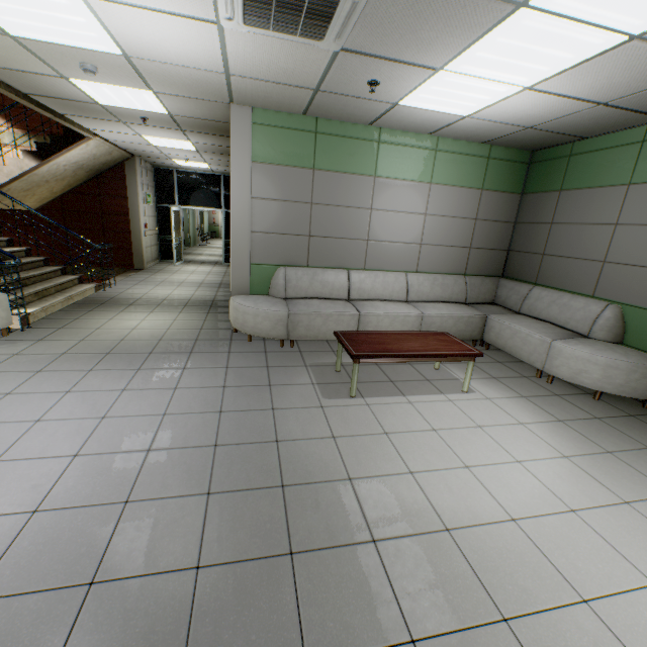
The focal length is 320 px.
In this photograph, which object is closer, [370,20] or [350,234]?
[370,20]

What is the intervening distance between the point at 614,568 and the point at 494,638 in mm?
980

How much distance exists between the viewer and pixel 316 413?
321cm

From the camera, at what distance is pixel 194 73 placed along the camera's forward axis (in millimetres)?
3592

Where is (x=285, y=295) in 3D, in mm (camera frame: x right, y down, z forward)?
(-606, -444, 5172)

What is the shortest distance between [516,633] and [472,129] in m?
5.51

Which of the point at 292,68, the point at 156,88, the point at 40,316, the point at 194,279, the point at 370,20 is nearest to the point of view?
the point at 370,20

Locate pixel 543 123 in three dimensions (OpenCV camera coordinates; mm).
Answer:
(2918, -2650, 4293)

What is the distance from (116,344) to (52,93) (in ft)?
12.3

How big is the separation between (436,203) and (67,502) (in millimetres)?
5919

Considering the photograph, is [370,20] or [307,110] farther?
[307,110]

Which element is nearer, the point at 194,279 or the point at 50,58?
the point at 50,58

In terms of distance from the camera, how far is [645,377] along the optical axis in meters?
3.69

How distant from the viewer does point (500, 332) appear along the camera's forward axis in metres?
5.08

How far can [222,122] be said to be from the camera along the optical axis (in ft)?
17.7

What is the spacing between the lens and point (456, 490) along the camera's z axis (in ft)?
7.84

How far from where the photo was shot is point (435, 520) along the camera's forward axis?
2.13 meters

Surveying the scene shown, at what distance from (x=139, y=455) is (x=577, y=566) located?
299 centimetres

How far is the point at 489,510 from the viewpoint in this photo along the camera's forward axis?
2.24 meters

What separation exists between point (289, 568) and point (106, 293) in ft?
23.8

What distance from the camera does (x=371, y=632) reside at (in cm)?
151

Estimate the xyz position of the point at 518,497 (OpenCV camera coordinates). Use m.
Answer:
(1.43, 1.28, 2.37)

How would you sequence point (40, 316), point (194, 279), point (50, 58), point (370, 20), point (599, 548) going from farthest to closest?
point (194, 279) → point (40, 316) → point (50, 58) → point (370, 20) → point (599, 548)
